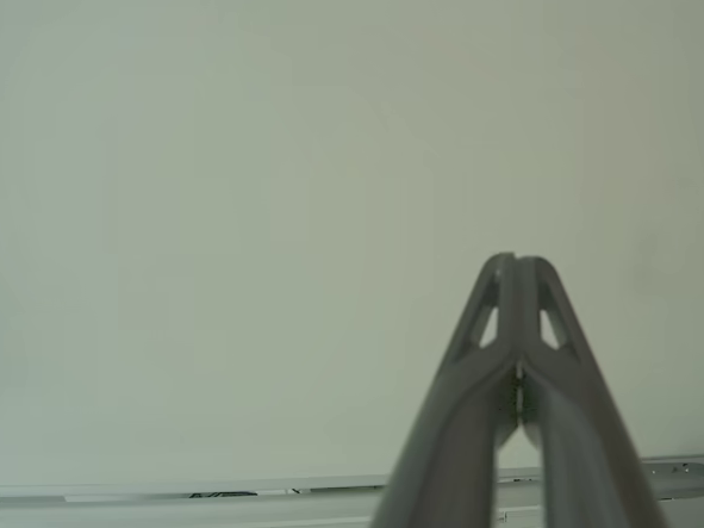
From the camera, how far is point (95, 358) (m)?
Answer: 0.85m
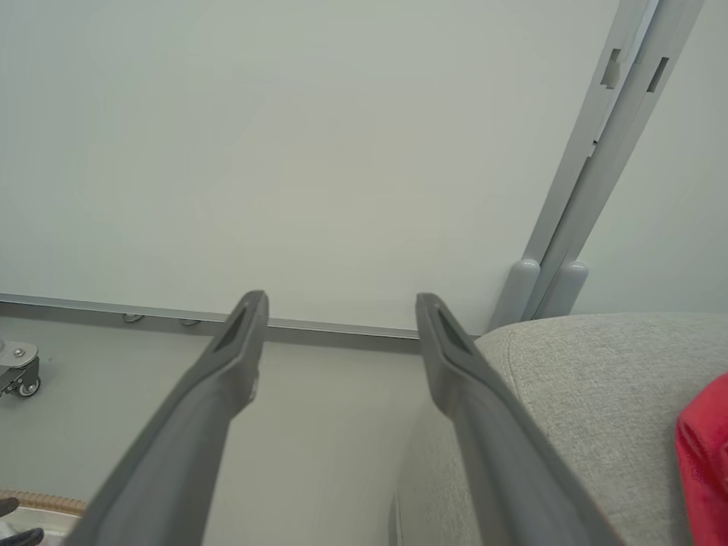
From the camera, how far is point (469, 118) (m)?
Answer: 0.44m
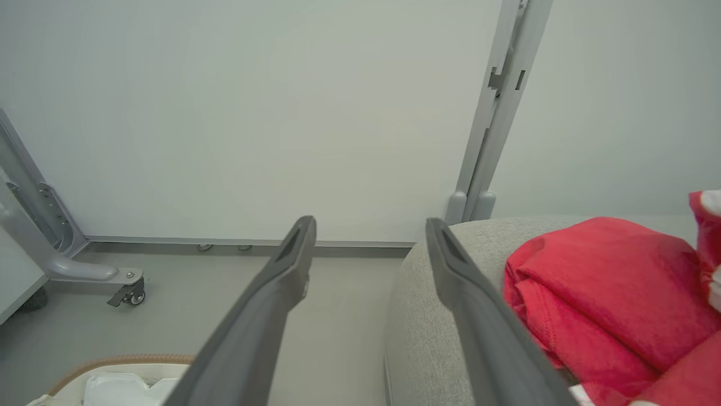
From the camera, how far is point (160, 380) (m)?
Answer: 0.39m
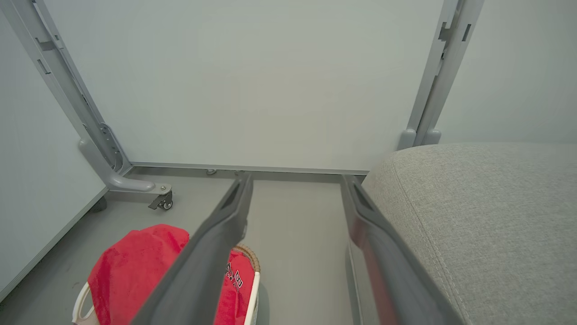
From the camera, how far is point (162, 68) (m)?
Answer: 0.58m
